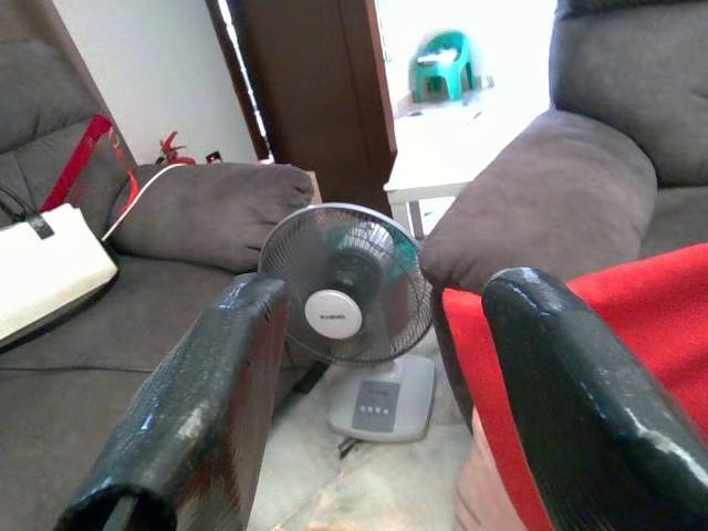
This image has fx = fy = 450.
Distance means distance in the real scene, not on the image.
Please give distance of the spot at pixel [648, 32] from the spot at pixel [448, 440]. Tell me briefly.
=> approx 0.914 m
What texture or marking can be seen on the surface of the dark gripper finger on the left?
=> Glossy black with worn, scuffed patches
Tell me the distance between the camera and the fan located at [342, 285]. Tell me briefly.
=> The camera is 0.807 m from the fan located at [342, 285].
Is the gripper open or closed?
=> The gripper is open.
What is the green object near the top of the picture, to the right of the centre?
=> It is a green plastic chair.
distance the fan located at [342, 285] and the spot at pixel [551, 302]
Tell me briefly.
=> Best guess: 0.732 m.
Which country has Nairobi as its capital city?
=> Kenya
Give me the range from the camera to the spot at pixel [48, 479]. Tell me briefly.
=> Estimated at 0.623 m.
